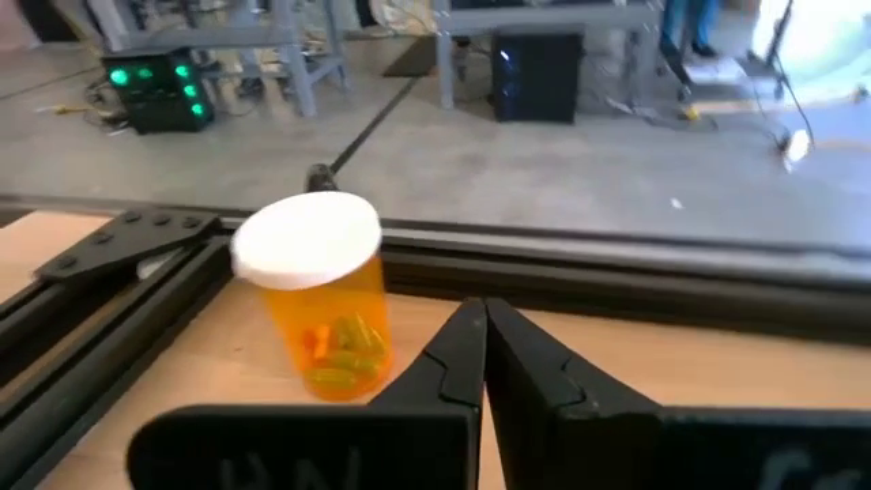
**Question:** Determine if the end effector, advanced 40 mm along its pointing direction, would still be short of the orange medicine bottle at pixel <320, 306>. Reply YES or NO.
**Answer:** NO.

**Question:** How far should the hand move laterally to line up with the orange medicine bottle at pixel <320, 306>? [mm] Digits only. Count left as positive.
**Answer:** +47

